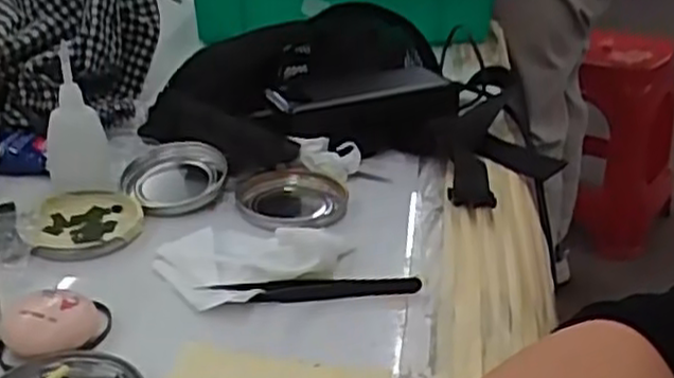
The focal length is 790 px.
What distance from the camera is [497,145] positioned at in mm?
638

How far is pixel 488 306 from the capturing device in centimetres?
45.1

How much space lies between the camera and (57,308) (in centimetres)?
40.2

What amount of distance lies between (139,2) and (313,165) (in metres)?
0.264

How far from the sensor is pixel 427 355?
1.370 feet

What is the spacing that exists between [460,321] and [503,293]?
0.127 ft

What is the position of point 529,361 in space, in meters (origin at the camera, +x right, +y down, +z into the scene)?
(0.080, 0.072, 0.336)

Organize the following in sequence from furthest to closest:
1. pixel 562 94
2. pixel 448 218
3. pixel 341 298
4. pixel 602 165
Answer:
1. pixel 602 165
2. pixel 562 94
3. pixel 448 218
4. pixel 341 298

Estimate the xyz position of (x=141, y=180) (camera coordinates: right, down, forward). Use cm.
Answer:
(-14.9, -0.6, 59.3)

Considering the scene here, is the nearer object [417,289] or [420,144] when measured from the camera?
[417,289]

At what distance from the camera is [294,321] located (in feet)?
1.470

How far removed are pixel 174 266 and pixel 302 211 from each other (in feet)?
0.403

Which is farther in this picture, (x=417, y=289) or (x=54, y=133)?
(x=54, y=133)

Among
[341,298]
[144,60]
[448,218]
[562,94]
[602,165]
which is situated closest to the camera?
[341,298]

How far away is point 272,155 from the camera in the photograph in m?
0.599

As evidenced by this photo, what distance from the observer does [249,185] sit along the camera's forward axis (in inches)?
22.99

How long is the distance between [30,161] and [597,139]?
5.298ft

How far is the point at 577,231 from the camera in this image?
2.007m

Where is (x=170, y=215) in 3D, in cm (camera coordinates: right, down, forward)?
(-11.6, 1.9, 54.6)

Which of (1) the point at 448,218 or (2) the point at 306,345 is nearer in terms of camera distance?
(2) the point at 306,345

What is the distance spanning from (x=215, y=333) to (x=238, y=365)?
44 mm

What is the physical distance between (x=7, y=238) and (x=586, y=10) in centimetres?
117.9

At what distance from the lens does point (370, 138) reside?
63.1cm
